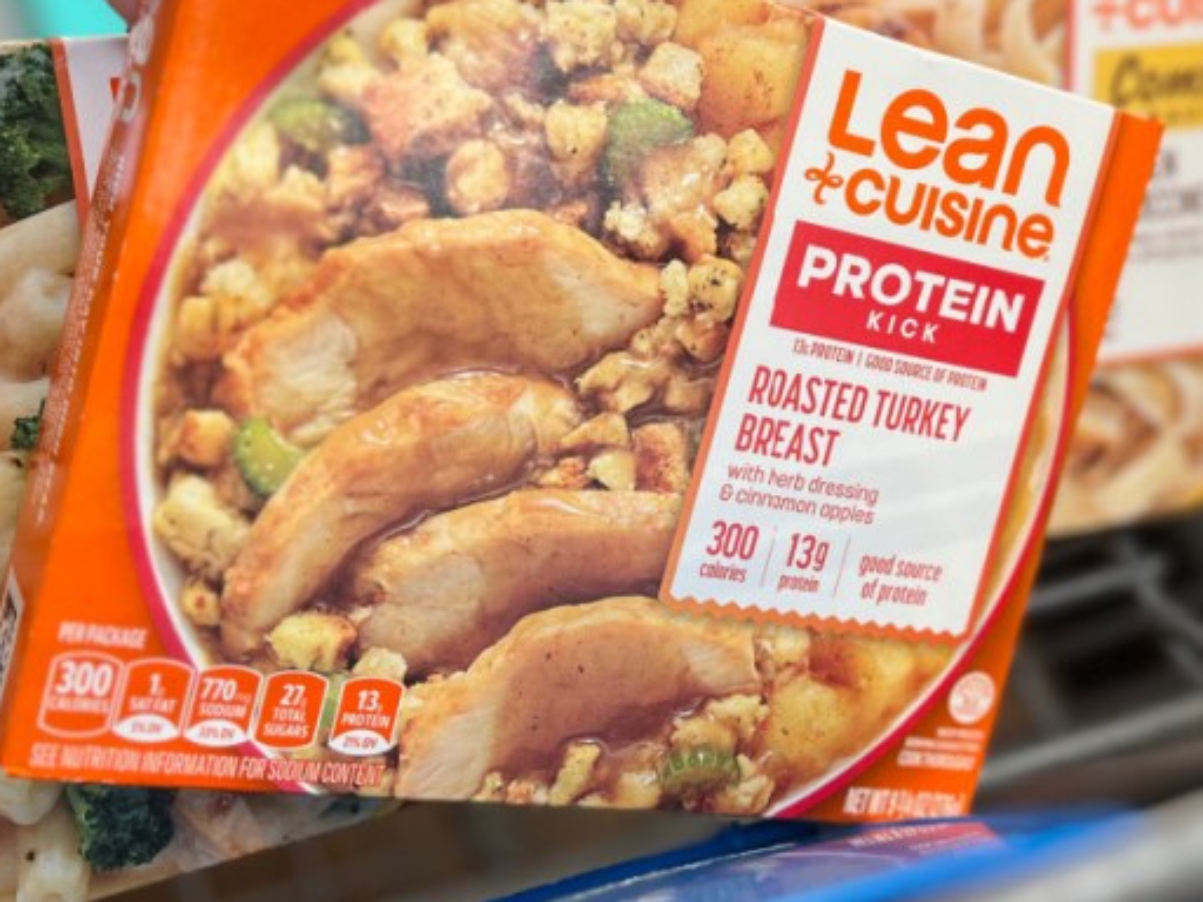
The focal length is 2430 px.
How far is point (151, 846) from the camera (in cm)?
51.4
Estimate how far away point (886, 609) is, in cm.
53.4
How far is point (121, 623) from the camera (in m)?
0.47
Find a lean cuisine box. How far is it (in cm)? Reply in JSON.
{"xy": [550, 381], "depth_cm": 50.2}
